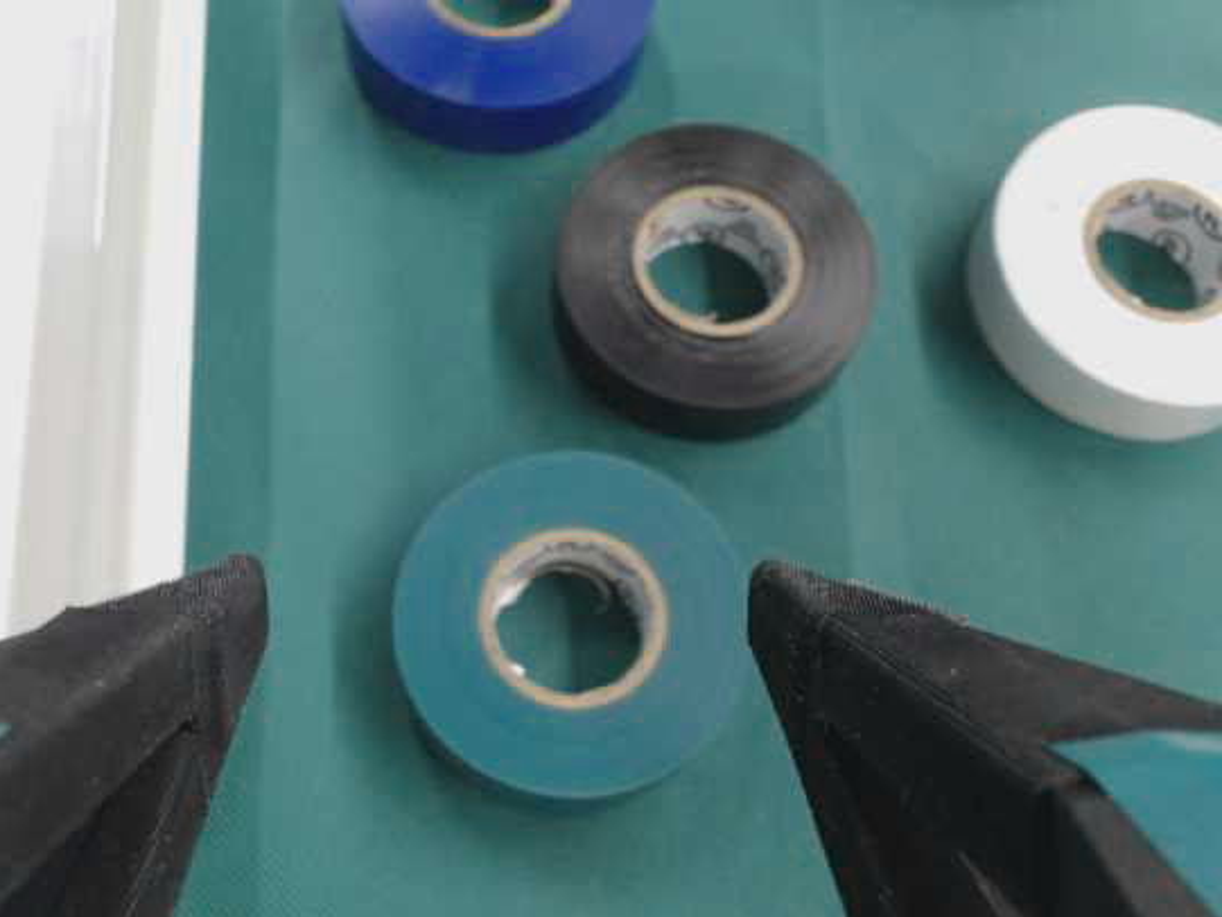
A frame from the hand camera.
**How far does the camera sit from the black roll @ (687, 373)? Answer in inches.**
11.9 inches.

**In the real world, how wide is the black roll @ (687, 373)? Answer in inches.**
2.7 inches.

**Let me know the depth of the blue roll @ (477, 89). Answer in inches.**
12.8 inches.

